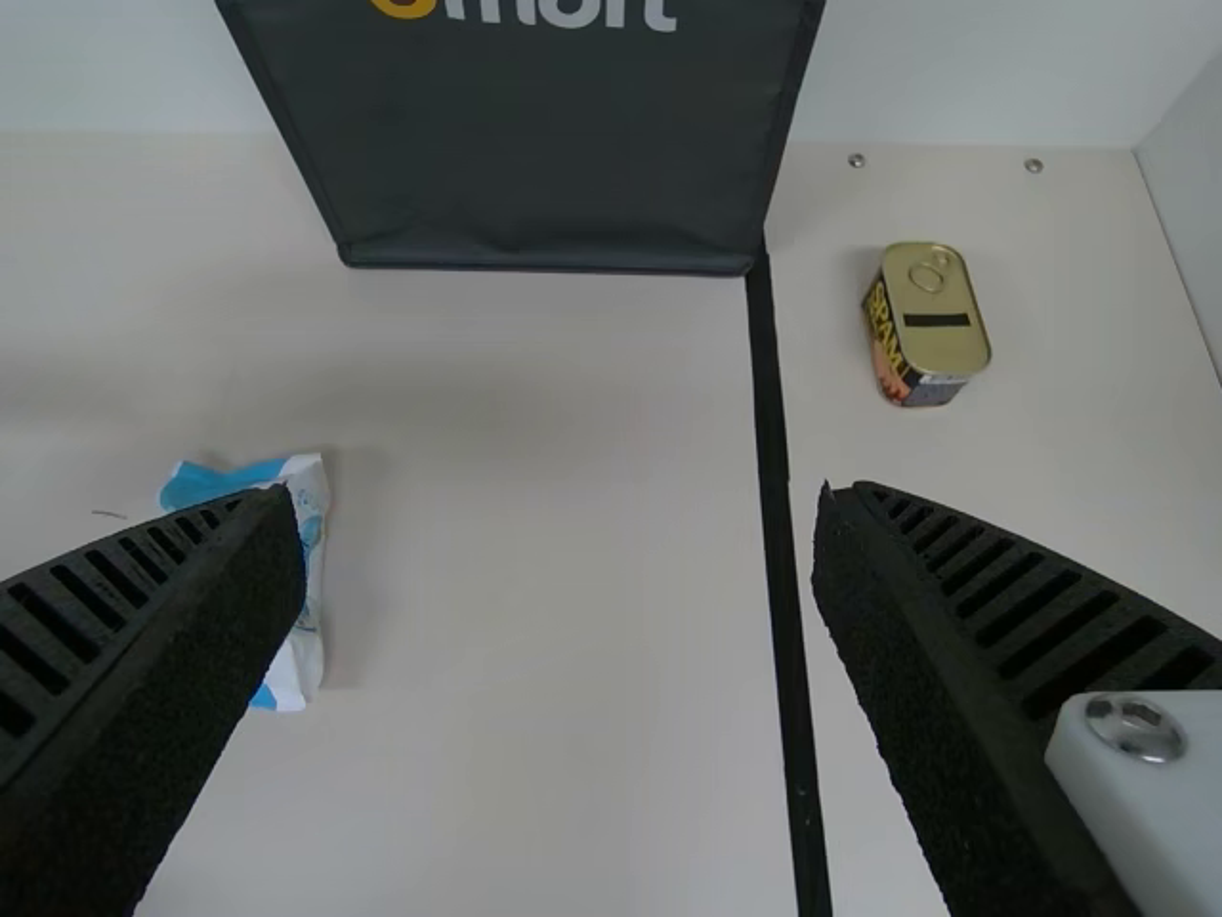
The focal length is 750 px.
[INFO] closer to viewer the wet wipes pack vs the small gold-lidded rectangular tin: wet wipes pack
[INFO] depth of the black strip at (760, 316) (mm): 516
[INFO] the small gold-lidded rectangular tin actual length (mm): 107
